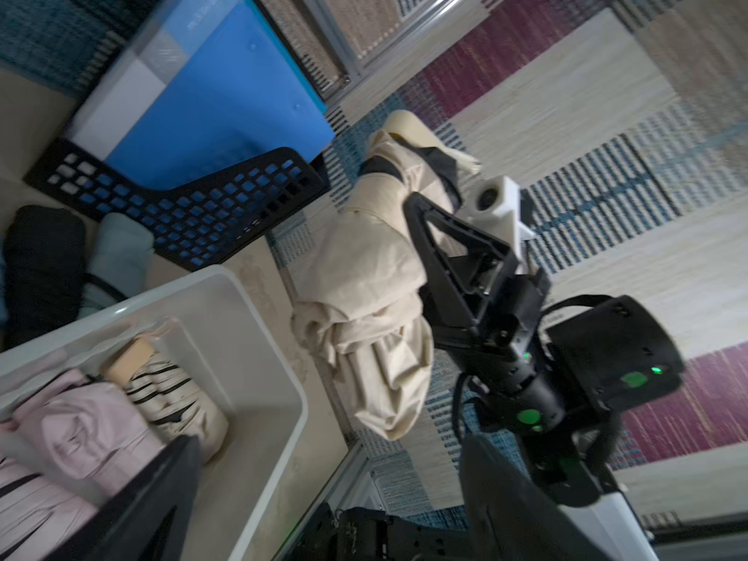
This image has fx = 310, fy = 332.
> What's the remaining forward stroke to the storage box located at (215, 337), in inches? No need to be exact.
The storage box located at (215, 337): 10 in.
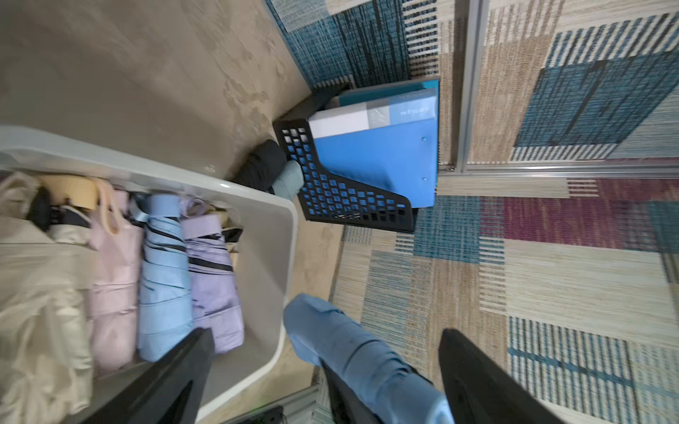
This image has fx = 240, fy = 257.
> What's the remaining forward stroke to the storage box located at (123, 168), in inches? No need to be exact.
The storage box located at (123, 168): 4 in.
